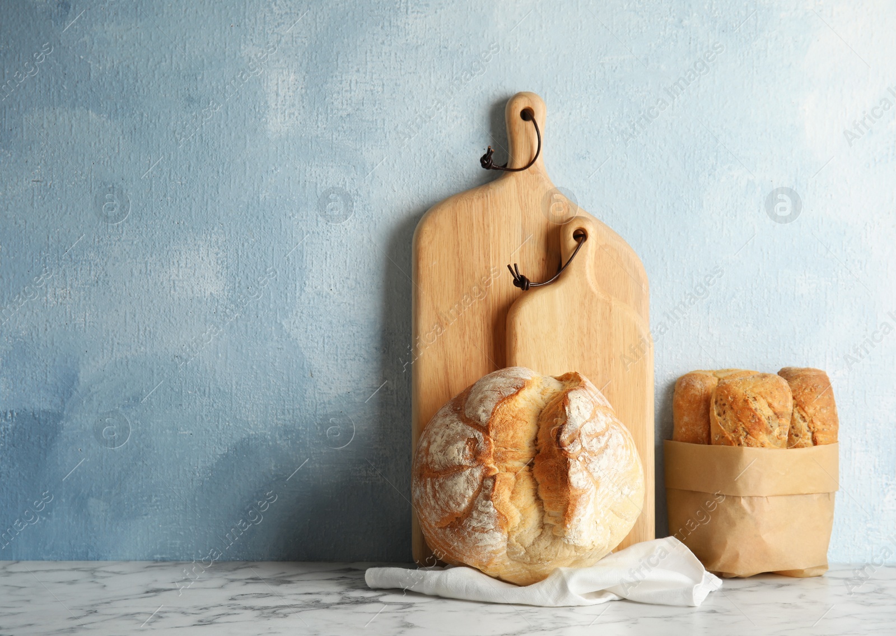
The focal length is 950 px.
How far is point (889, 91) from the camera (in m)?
1.032
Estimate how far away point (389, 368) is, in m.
1.015
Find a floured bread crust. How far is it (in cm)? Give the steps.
Pixel: (526, 476)
Edge pixels: (411, 491), (639, 460)
Size in pixels = √((639 - 411)² + (491 - 460)²) = 230 px
Actual size ≈ 20.8 cm
Depth = focal length · actual size / size in pixels = 950 · 20.8 / 230 = 85.9 cm
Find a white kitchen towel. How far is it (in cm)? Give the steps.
Pixel: (573, 585)
Edge pixels: (369, 585), (716, 577)
Size in pixels = √((716 - 369)² + (585 - 577)²) = 347 px
Actual size ≈ 31.9 cm
Depth = focal length · actual size / size in pixels = 950 · 31.9 / 347 = 87.3 cm
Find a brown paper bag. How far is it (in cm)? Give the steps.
Pixel: (752, 507)
Edge pixels: (667, 491), (831, 521)
Size in pixels = √((831 - 667)² + (521 - 491)²) = 167 px
Actual size ≈ 16.6 cm
Depth = focal length · actual size / size in pixels = 950 · 16.6 / 167 = 94.4 cm
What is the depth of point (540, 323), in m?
0.975
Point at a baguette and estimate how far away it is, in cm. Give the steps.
Pixel: (751, 412)
Edge pixels: (710, 419), (792, 404)
Size in pixels = √((792 - 710)² + (419 - 404)²) = 83 px
Actual size ≈ 8.3 cm
Depth = focal length · actual size / size in pixels = 950 · 8.3 / 83 = 95.0 cm
